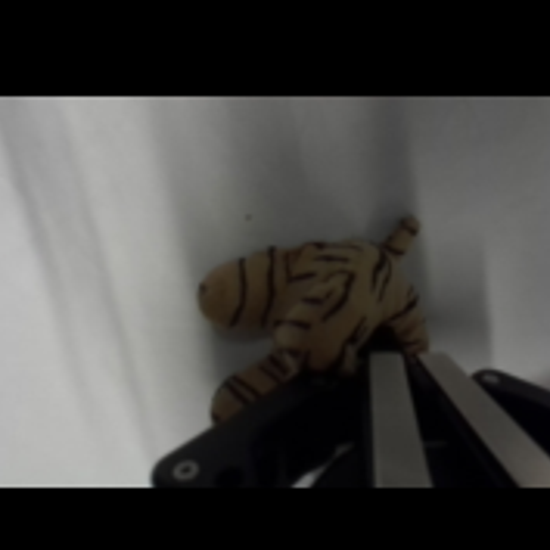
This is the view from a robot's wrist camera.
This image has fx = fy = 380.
how far is the white table at x=79, y=256 from the point at x=82, y=203 in real life
(in millimeters) It's about 24 mm.
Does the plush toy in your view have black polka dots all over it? No, the plush toy has dark stripes rather than polka dots.
Distance of the white table at x=79, y=256 from the lens? (in millimeters) It's 178 mm away.
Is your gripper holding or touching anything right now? My gripper is right at a striped plush toy and appears to be touching it, though I can't tell for sure whether it has a firm hold.
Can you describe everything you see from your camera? I see a tan or orange-brown stuffed animal with dark stripes lying on a plain white or pale grey surface. My black gripper, with light grey strips on it, reaches in from the bottom right and is right by the toy. The picture is dim and somewhat blurry, with black bars at the top and bottom.
is the camera less than 70 mm away from the point at x=327, y=234
(Y/N) N
Distance of the point at x=259, y=306 from the lens? (in millimeters) It's about 150 mm away.
